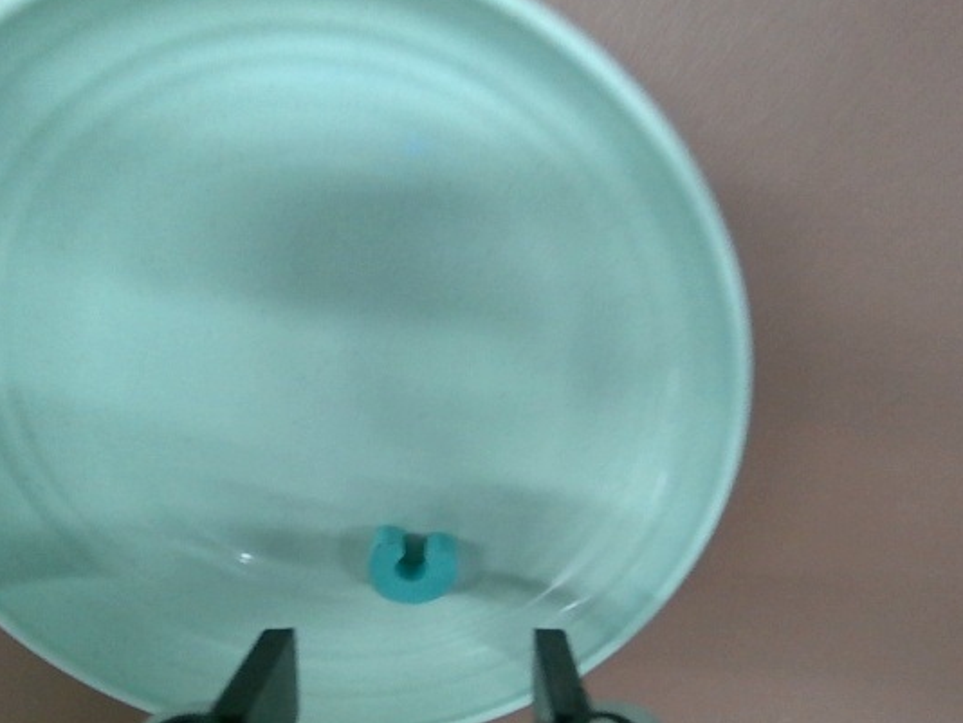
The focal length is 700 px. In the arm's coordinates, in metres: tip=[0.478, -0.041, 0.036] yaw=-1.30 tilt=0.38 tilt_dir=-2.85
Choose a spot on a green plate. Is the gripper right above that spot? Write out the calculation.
Green plate: pixel (91, 300)
Going straight down, the gripper lands at: (417, 571)
Offset right in the image ~ -0.075 m
Offset up in the image ~ 0.078 m
Image right, in the arm's axes = (cos(yaw), sin(yaw)) = (cos(-1.30), sin(-1.30)) = (0.267, -0.964)
Image up, in the arm's axes = (-sin(yaw), cos(yaw)) = (0.964, 0.267)
Move = offset right * image right + offset up * image up = -0.075 * (0.267, -0.964) + 0.078 * (0.964, 0.267) = (0.055, 0.093) m
Goal = tip + move = (0.478, -0.041) + (0.055, 0.093) = (0.533, 0.052) m
Length of the move = sqrt(0.055**2 + 0.093**2) = 0.108 m
Lined up (within 0.02 m)? 0.108 >= 0.02, so no
